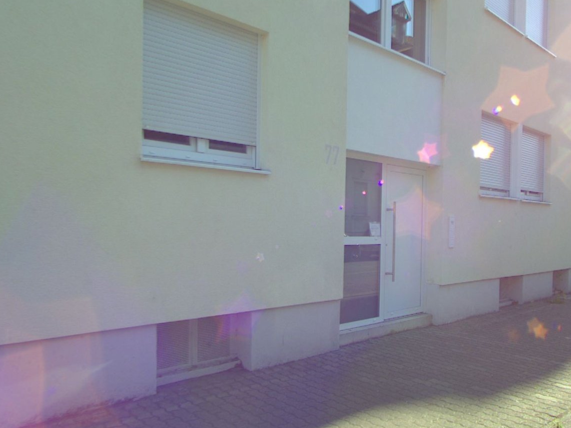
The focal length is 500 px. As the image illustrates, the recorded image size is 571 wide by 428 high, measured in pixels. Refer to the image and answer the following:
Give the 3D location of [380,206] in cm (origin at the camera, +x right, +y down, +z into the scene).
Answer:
(122, -10, 630)

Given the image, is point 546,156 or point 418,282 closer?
point 418,282

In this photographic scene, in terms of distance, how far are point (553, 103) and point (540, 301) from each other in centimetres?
367

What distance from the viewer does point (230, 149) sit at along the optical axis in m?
4.76

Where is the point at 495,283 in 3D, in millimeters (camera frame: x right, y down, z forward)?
(3449, 1103, 8037)

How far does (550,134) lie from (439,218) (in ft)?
14.0

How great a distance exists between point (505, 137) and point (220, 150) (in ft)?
19.1

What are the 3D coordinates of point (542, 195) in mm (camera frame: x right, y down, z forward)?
(5006, -340, 9560)

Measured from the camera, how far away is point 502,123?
832 cm

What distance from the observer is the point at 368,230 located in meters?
6.12

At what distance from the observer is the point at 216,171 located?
172 inches

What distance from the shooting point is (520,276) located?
8.93 meters

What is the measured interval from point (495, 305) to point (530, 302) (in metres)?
1.21

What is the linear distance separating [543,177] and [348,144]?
19.0 ft

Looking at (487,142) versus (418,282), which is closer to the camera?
(418,282)

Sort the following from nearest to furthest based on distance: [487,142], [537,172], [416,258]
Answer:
[416,258] → [487,142] → [537,172]

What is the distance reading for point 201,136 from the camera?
14.3 ft

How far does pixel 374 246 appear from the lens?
20.7ft

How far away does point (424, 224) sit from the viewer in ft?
23.1

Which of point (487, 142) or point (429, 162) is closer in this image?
point (429, 162)

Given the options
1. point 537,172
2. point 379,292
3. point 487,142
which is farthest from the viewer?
point 537,172

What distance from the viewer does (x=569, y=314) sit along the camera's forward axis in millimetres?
7786

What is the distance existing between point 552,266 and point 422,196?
4.35 m
